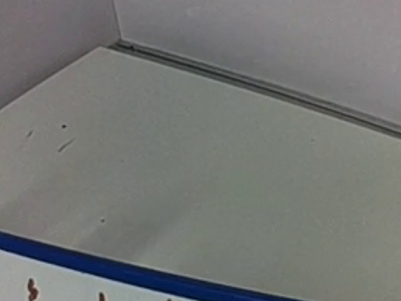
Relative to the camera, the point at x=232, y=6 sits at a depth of 64 cm.
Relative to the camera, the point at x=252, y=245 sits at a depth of 44 cm.
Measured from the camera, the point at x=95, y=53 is 76 cm away.
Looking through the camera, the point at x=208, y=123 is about 59 cm away.
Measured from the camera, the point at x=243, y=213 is 47 cm away.
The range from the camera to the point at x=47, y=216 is 51 cm.
